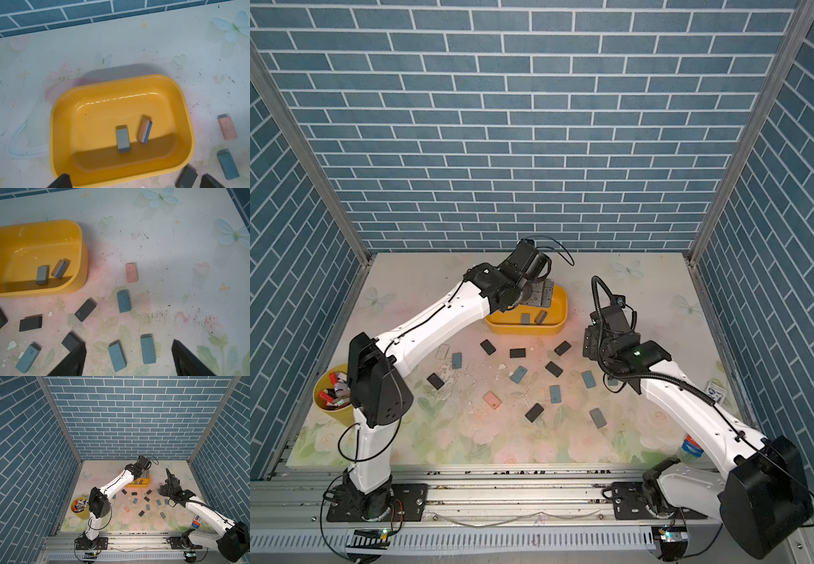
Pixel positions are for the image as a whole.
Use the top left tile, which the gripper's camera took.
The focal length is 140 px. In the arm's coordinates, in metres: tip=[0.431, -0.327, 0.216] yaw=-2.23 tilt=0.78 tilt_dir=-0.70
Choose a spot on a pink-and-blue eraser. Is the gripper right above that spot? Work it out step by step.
Pink-and-blue eraser: pixel (145, 129)
Spot straight below the gripper: (133, 152)
Gap right in the image: about 0.022 m
Gap up in the image: about 0.040 m
Image right, in the arm's axes = (cos(yaw), sin(yaw)) = (cos(-2.23), sin(-2.23)) = (-0.612, -0.790)
Image up, in the arm's axes = (-sin(yaw), cos(yaw)) = (0.790, -0.612)
Move = gap right * image right + gap up * image up = 0.022 * (-0.612, -0.790) + 0.040 * (0.790, -0.612) = (0.018, -0.042) m
Goal = tip + move = (0.431, -0.327) + (0.018, -0.042) = (0.449, -0.369) m
Length of the move = sqrt(0.018^2 + (-0.042)^2) = 0.046 m
Lined up (within 0.02 m)? 0.046 >= 0.02, so no
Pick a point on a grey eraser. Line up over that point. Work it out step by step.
Grey eraser: pixel (123, 138)
Spot straight below the gripper: (133, 152)
Gap right in the image: about -0.022 m
Gap up in the image: about 0.023 m
Image right, in the arm's axes = (cos(yaw), sin(yaw)) = (cos(-2.23), sin(-2.23)) = (-0.612, -0.790)
Image up, in the arm's axes = (-sin(yaw), cos(yaw)) = (0.790, -0.612)
Move = gap right * image right + gap up * image up = -0.022 * (-0.612, -0.790) + 0.023 * (0.790, -0.612) = (0.032, 0.003) m
Goal = tip + move = (0.431, -0.327) + (0.032, 0.003) = (0.463, -0.324) m
Length of the move = sqrt(0.032^2 + 0.003^2) = 0.032 m
Lined up before the move (within 0.02 m)? 0.032 >= 0.02, so no
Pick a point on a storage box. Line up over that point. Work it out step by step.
Storage box: pixel (97, 114)
Spot straight below the gripper: (133, 152)
Gap right in the image: about -0.079 m
Gap up in the image: about 0.072 m
Image right, in the arm's axes = (cos(yaw), sin(yaw)) = (cos(-2.23), sin(-2.23)) = (-0.612, -0.790)
Image up, in the arm's axes = (-sin(yaw), cos(yaw)) = (0.790, -0.612)
Move = gap right * image right + gap up * image up = -0.079 * (-0.612, -0.790) + 0.072 * (0.790, -0.612) = (0.105, 0.018) m
Goal = tip + move = (0.431, -0.327) + (0.105, 0.018) = (0.536, -0.309) m
Length of the move = sqrt(0.105^2 + 0.018^2) = 0.107 m
Lined up before the move (within 0.02 m)? 0.107 >= 0.02, so no
